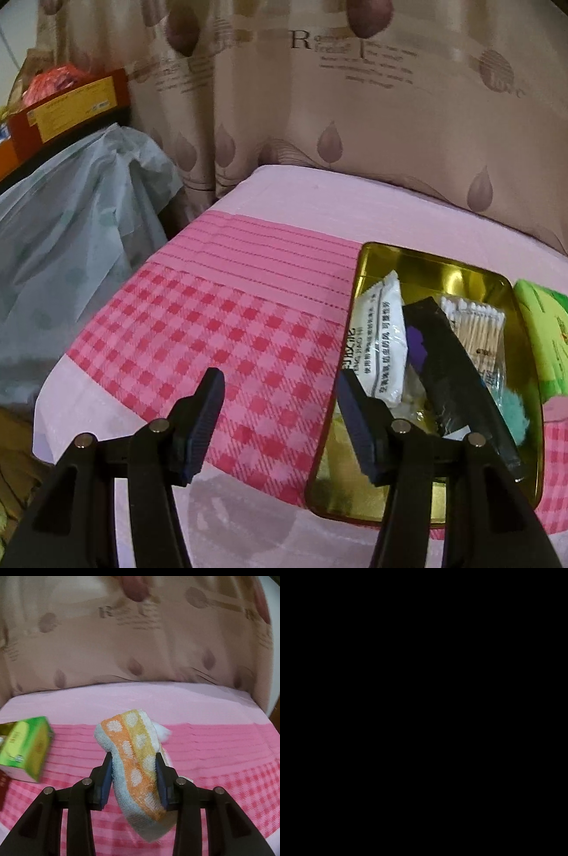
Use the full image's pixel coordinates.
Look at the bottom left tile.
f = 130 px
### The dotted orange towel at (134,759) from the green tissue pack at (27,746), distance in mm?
~216 millimetres.

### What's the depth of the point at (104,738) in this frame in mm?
~120 millimetres.

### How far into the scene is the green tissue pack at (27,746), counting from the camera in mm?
~175 millimetres.

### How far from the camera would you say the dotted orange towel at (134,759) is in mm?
~107 millimetres.

